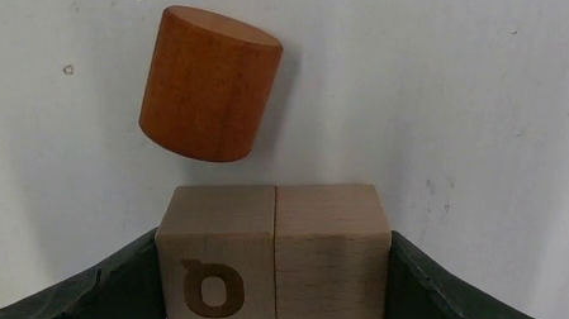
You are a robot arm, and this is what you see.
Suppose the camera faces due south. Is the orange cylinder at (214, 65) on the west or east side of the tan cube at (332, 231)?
East
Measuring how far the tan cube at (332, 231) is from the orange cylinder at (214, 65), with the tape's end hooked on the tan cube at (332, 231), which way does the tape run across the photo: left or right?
Left
